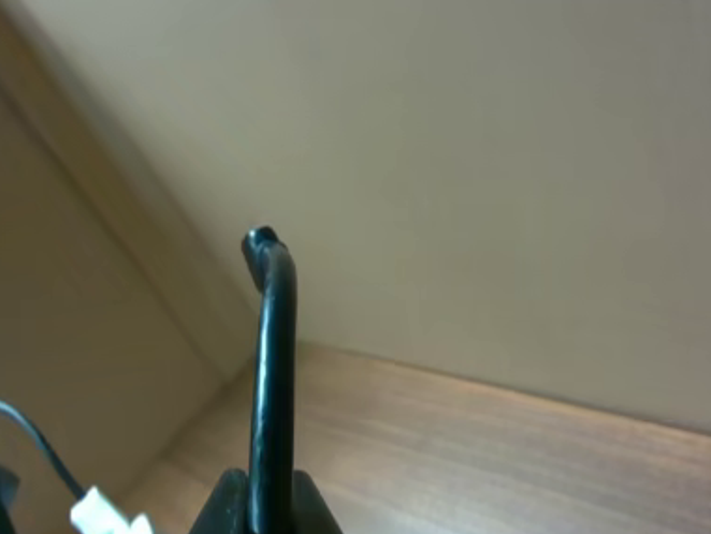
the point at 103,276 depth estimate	86.4 centimeters
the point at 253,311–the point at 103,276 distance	26.8 centimeters
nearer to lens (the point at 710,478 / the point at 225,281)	The point at 710,478
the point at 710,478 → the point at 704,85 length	33.7 centimeters
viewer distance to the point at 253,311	103.3 centimeters
